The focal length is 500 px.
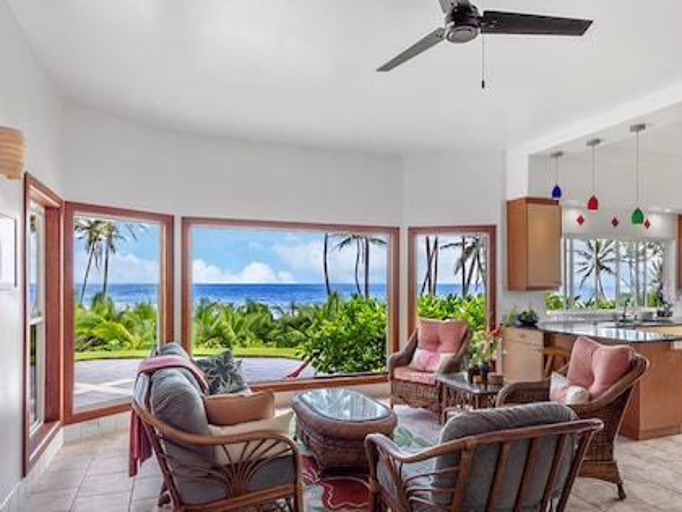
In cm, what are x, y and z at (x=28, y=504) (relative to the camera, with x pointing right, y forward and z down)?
(-198, 304, 158)

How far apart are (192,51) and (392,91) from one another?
159 centimetres

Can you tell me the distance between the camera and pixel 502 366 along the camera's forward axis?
19.3ft

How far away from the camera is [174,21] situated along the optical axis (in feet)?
10.0

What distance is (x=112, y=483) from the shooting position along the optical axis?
133 inches

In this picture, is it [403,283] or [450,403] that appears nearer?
[450,403]

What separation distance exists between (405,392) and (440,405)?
1.37ft

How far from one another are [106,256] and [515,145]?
4572 mm

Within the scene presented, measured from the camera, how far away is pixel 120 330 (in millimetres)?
4881

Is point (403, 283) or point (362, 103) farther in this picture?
point (403, 283)

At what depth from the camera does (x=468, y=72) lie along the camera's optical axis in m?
3.78

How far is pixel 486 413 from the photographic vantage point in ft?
6.55

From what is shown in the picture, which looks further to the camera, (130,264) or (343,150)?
(343,150)

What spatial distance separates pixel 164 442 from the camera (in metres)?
2.44

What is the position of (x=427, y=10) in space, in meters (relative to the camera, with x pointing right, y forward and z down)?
(0.50, 2.95, -1.40)

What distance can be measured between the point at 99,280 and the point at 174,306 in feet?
2.40

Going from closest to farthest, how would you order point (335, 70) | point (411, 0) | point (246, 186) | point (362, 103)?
1. point (411, 0)
2. point (335, 70)
3. point (362, 103)
4. point (246, 186)

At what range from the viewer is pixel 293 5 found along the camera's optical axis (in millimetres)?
2872

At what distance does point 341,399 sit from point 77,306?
258cm

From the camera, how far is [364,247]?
6.88 meters

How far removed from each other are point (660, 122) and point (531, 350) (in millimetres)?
2517

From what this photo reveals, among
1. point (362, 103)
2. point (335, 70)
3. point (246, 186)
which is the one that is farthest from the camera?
point (246, 186)

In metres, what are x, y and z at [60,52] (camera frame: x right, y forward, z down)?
(-1.90, 3.44, -1.36)
